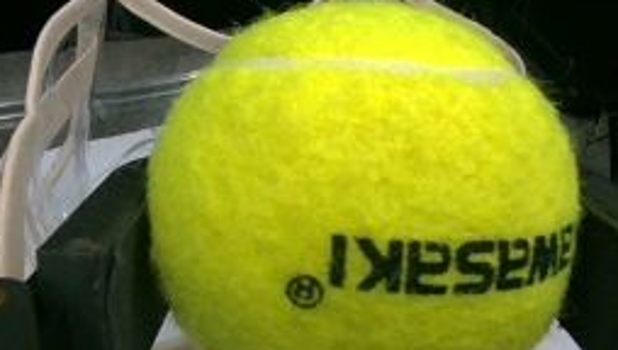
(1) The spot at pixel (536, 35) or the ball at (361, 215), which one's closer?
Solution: It looks like the ball at (361, 215) is nearer.
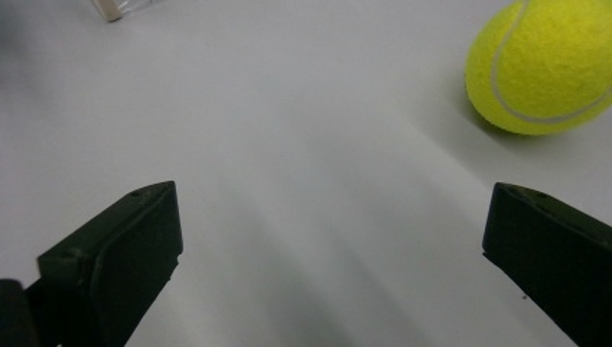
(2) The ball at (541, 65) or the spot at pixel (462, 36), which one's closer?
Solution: It looks like the ball at (541, 65) is nearer.
